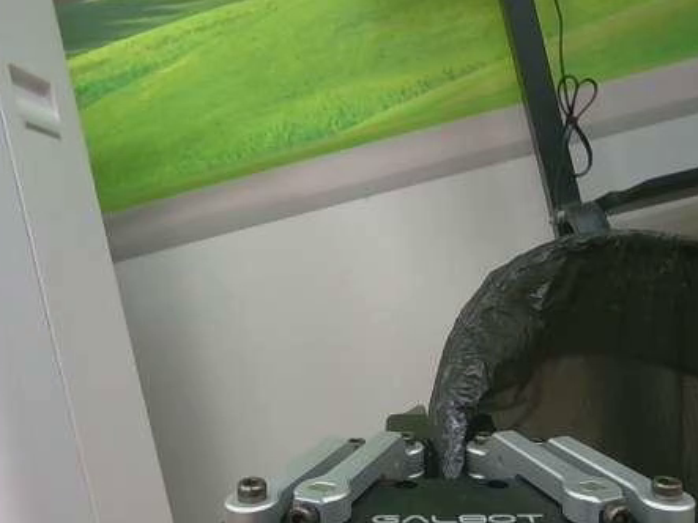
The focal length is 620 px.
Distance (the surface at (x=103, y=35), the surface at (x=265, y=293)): 51.9 cm
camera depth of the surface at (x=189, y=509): 106.8 cm
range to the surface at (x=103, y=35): 109.9 cm
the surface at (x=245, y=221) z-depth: 105.4 cm
